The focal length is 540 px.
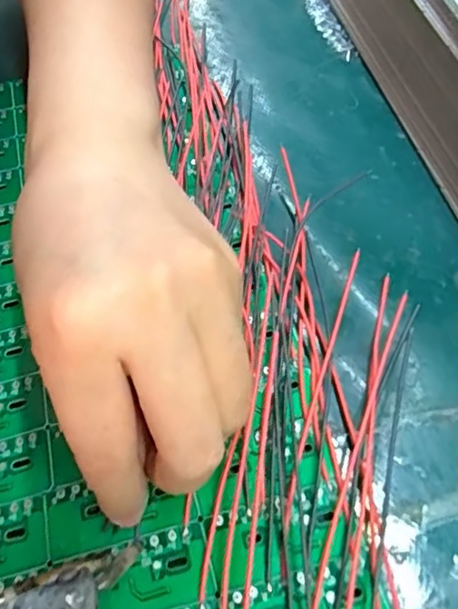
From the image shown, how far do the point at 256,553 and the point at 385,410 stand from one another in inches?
2.54

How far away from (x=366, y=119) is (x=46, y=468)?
0.683 ft

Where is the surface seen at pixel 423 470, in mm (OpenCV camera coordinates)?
(64, 52, 201)

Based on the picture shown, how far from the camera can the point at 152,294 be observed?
134 millimetres

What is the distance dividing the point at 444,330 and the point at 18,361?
0.535ft

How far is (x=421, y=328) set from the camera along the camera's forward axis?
218 mm

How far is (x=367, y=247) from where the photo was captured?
0.232m

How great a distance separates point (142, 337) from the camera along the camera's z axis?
13.5cm

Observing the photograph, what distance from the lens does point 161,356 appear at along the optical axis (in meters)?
0.137

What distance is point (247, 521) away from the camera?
18.9cm

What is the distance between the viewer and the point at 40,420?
0.657ft

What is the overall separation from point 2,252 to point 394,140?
0.189 m

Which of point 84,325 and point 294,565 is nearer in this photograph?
point 84,325

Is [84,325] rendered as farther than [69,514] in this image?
No

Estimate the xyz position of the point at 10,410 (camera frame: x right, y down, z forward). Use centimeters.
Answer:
(-7.9, 3.6, 20.1)

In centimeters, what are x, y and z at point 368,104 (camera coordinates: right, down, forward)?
(7.1, -10.3, 26.5)

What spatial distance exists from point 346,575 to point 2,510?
4.31 inches

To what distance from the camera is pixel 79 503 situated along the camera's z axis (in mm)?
190

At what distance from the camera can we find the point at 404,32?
0.802 ft

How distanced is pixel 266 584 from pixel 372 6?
10.27 inches
